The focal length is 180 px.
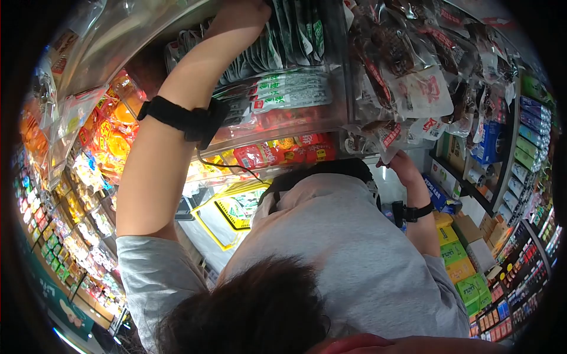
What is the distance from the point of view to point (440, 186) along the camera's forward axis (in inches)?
42.71

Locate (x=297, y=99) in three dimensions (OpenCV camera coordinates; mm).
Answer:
(12, -134, 275)

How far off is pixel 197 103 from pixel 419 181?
0.44 metres

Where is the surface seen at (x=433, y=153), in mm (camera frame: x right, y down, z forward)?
(1165, -228, 1119)

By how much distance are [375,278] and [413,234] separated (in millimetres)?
270

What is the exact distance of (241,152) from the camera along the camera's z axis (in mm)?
472

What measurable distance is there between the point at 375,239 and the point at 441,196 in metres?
1.32

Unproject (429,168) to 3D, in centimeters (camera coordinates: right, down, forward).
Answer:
(120.2, -10.6, 122.3)

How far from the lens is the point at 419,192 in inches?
13.53

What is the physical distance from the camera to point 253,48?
22.5 centimetres

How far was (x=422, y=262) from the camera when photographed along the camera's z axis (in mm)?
190

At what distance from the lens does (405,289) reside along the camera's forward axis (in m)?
0.15

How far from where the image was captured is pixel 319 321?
12.9 cm

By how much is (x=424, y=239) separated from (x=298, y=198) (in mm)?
321

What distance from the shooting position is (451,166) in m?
0.92

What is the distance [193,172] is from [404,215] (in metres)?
0.66

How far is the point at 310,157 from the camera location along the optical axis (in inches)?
18.85

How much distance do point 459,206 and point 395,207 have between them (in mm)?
1194
